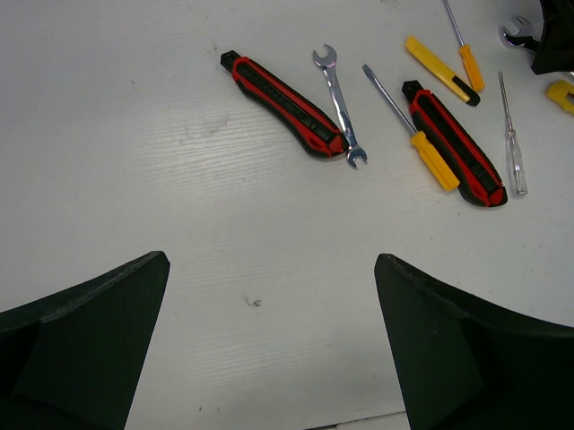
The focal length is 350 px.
Q: Does aligning the hand with the small silver wrench @ (326,63) involve moving right?
A: Yes.
Q: Find: distance between gripper tips and the red-black utility knife @ (316,132). Tell me briefly.
A: Estimated at 22.9 centimeters.
Q: Please say if the orange screwdriver @ (429,154) is on the left or right of the tool. Tell me briefly.
A: Right!
